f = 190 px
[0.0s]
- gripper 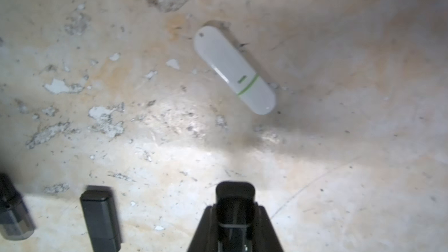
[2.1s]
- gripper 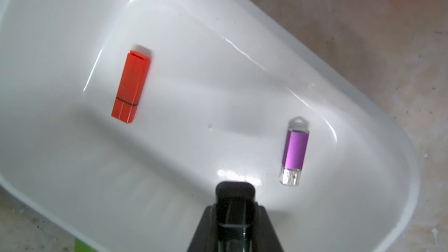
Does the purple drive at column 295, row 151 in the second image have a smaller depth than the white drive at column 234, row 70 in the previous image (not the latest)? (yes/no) no
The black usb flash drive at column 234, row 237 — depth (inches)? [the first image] 2.8 inches
